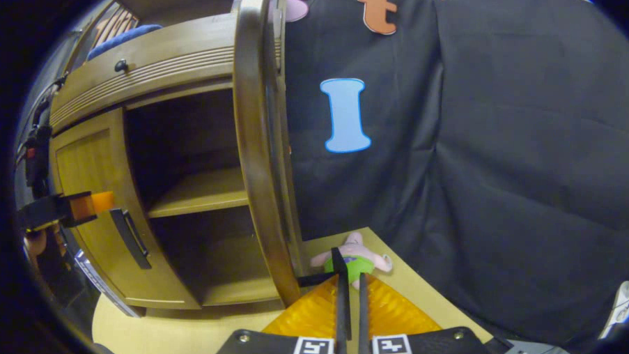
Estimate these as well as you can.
Prompt: distance camera the point at [367, 33]
A rough figure will do.
Response: 68 cm

Prompt: I want the one farther from the camera, the point at [477, 65] or the point at [458, 160].
Response: the point at [458, 160]

Prompt: The point at [492, 326] — depth? A rough figure will do.
Response: 63 cm

